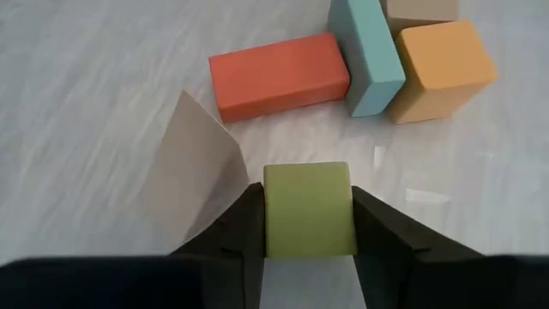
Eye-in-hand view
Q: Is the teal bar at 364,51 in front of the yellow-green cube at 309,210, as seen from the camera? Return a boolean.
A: false
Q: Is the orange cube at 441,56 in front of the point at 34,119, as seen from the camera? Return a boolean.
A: true
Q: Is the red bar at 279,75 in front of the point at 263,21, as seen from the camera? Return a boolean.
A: true
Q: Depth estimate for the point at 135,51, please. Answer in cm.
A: 15 cm
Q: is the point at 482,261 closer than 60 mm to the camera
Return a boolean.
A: true
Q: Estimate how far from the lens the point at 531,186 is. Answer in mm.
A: 125 mm
